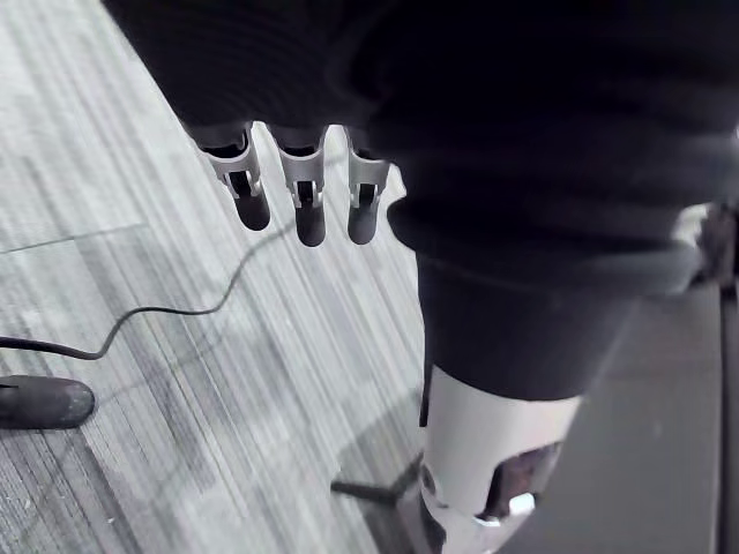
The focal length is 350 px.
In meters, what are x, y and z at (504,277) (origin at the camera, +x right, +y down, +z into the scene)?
(0.023, -0.002, 0.063)

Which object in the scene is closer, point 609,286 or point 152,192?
point 609,286

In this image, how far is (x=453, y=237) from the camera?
0.066 meters

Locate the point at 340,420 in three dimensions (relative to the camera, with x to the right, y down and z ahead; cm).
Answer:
(-8.2, 28.1, 74.1)

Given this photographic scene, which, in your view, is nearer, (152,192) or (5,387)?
(5,387)

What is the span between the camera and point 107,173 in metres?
0.561

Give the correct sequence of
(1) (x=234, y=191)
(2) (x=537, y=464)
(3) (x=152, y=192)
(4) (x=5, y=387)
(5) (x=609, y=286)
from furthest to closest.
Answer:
(3) (x=152, y=192) > (4) (x=5, y=387) > (1) (x=234, y=191) > (2) (x=537, y=464) > (5) (x=609, y=286)

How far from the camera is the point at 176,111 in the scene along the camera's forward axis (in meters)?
0.089

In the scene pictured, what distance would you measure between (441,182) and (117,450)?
636 millimetres

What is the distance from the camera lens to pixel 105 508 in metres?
0.479

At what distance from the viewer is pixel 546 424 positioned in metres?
0.082

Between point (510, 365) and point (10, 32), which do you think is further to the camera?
point (10, 32)

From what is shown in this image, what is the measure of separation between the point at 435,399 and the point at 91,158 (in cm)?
69.3

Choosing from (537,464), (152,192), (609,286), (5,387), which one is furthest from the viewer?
(152,192)

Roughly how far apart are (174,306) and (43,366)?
17.8cm

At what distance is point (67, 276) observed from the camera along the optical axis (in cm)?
50.5

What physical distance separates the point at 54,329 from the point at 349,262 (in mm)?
535

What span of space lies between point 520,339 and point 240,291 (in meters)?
0.662

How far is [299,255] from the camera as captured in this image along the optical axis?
29.95 inches

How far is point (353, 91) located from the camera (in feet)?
0.215

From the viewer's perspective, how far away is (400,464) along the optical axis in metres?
0.815

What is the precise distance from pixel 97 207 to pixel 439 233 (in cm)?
66.4

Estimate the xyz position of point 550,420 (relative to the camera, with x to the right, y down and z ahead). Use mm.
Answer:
(40, 31, 81)
